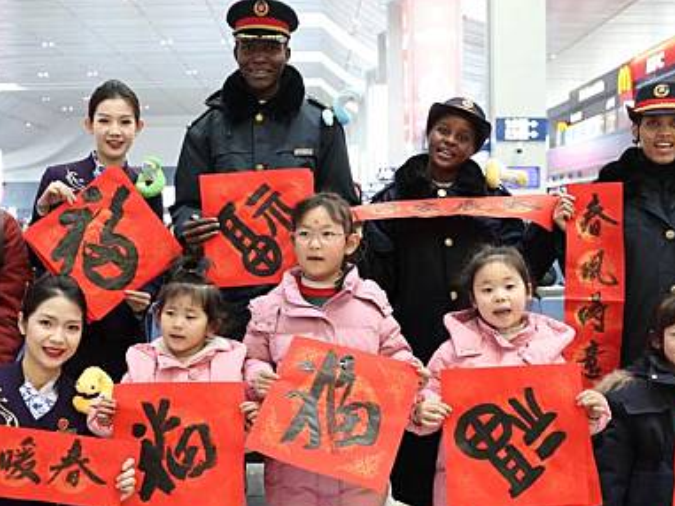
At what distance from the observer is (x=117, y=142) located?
3.12 meters

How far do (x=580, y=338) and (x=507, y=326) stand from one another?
459 mm

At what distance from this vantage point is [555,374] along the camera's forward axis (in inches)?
103

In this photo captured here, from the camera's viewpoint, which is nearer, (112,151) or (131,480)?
(131,480)

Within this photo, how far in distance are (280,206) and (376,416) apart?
808 mm

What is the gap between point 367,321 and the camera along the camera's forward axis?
277 cm

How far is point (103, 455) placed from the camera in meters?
2.51

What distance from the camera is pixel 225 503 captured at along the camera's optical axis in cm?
258

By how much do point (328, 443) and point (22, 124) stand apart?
118ft

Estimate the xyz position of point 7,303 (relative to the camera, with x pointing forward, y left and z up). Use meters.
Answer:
(3.02, 1.04, -0.16)

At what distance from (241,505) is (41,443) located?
1.83ft

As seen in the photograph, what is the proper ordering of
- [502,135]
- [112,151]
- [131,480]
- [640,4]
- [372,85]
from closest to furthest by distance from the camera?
[131,480] < [112,151] < [502,135] < [640,4] < [372,85]

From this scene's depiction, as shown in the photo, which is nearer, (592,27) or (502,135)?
(502,135)

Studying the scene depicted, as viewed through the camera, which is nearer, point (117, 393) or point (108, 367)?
point (117, 393)

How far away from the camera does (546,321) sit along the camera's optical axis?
2.82 metres

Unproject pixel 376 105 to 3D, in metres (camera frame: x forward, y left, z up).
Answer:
(21.08, -0.84, 3.19)

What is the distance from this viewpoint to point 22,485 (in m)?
2.49

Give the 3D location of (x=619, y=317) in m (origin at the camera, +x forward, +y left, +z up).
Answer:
(3.10, -0.89, -0.21)

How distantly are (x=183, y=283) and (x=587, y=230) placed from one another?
1.28 m

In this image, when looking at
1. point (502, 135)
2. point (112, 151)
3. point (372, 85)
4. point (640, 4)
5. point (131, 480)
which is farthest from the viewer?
point (372, 85)

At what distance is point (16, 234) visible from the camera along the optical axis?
122 inches

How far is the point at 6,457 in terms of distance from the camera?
8.21ft

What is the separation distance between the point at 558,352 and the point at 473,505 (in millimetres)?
505
